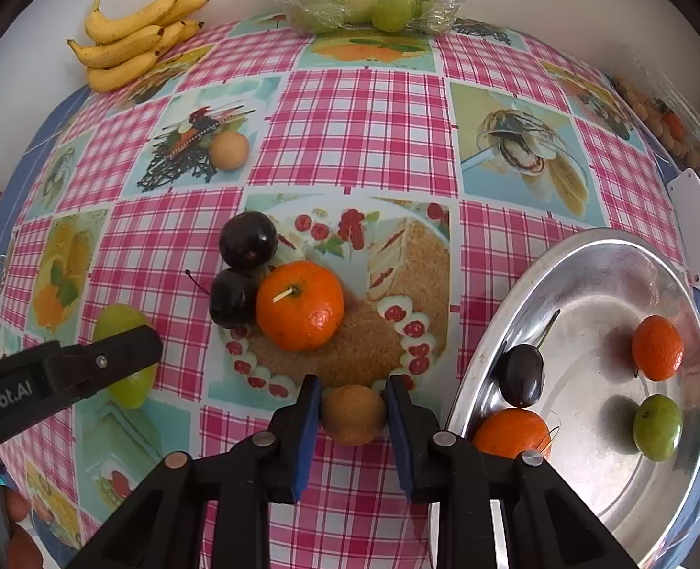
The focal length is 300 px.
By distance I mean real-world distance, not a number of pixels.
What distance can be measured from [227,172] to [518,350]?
7.52 inches

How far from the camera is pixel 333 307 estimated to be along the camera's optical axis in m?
0.116

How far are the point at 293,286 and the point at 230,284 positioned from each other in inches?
1.24

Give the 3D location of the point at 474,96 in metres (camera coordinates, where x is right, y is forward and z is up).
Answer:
(0.096, 0.180, 0.149)

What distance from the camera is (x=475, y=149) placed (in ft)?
0.539

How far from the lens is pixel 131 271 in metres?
0.154

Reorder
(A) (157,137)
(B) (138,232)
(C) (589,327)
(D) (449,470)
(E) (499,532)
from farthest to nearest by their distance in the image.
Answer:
(A) (157,137) > (B) (138,232) > (C) (589,327) > (E) (499,532) > (D) (449,470)

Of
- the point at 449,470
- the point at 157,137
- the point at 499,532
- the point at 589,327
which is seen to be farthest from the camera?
the point at 157,137

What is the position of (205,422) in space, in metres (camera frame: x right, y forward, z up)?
(-0.074, 0.125, -0.069)

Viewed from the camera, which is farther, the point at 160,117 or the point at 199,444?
the point at 160,117

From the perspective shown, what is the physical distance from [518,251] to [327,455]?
144 mm

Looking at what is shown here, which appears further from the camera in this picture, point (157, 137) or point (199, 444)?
point (157, 137)

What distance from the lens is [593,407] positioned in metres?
0.113

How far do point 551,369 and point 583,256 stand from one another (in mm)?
60

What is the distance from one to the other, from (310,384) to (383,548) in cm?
9.6

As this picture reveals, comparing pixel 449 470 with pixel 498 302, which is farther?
pixel 498 302

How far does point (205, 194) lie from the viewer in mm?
165

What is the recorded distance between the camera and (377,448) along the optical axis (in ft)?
0.389

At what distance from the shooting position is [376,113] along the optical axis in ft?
0.577

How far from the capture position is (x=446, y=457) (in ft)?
0.227

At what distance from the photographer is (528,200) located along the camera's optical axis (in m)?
0.152

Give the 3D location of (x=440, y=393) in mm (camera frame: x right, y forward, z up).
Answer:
(42, 125, -50)

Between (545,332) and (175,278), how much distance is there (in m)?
0.206
